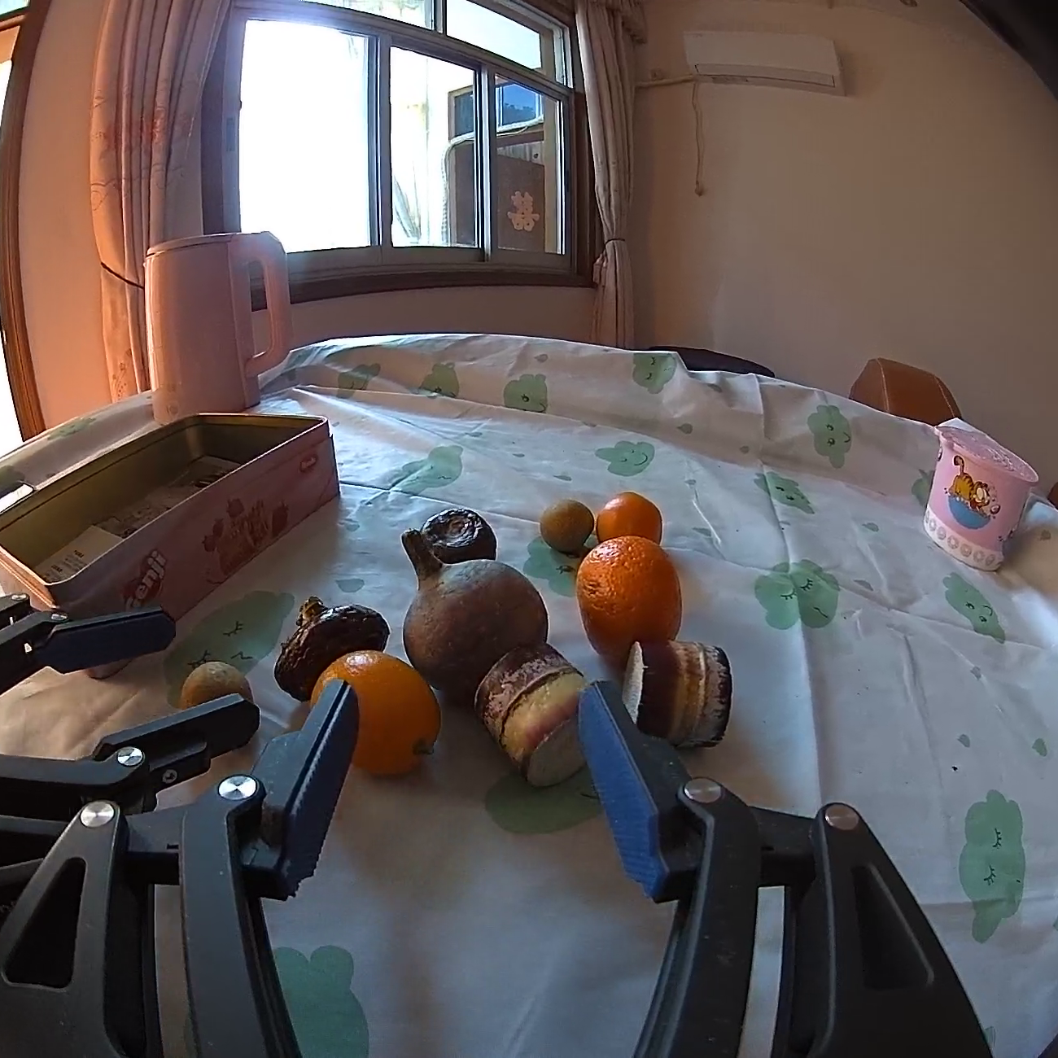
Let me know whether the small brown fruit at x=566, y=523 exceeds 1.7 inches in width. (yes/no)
no

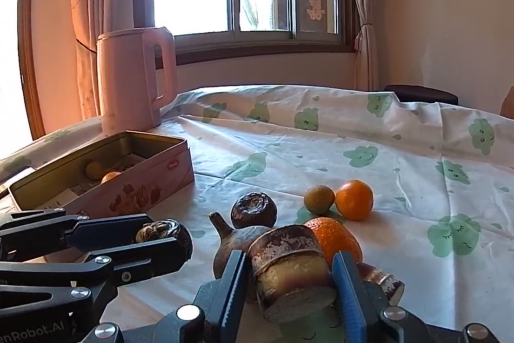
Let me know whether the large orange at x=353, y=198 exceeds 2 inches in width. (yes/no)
no

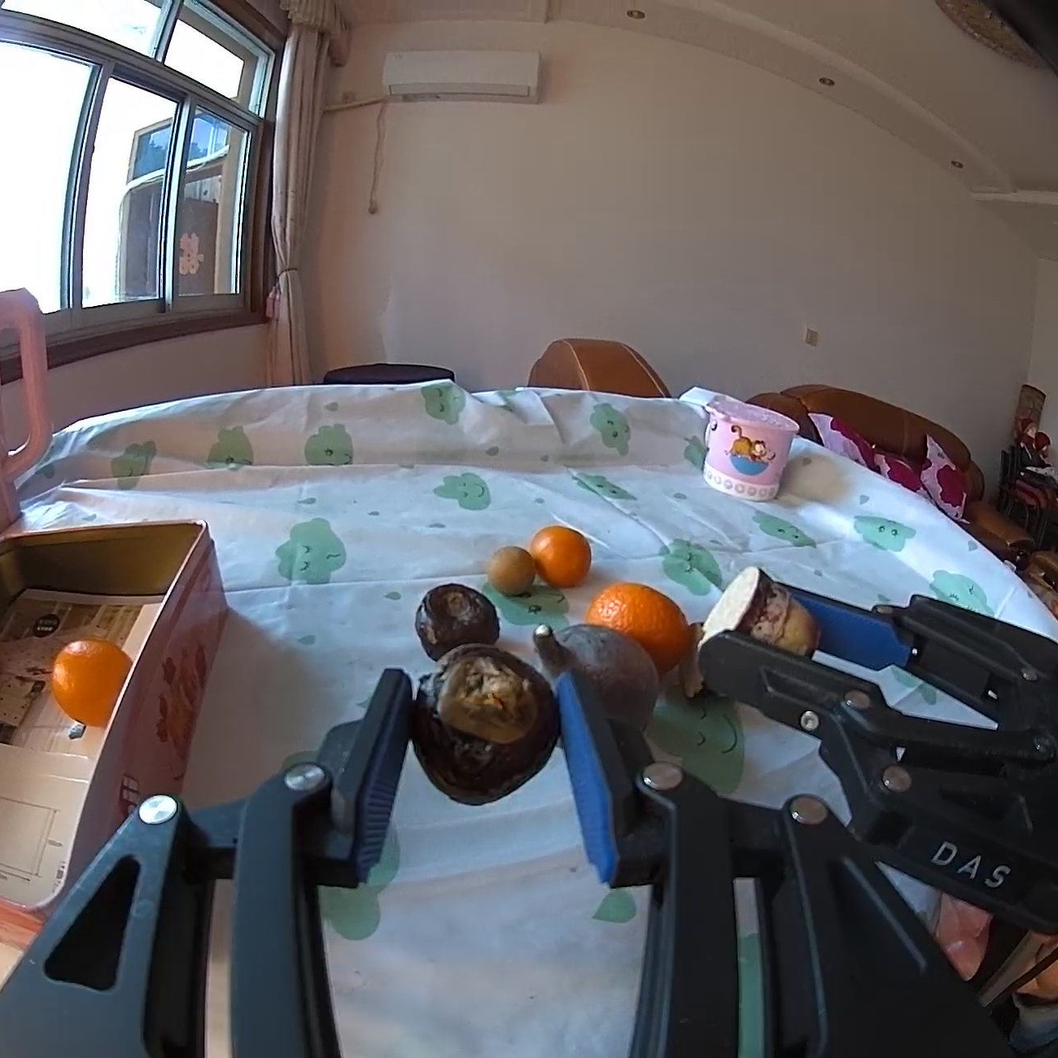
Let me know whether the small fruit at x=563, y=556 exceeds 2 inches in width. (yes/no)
no

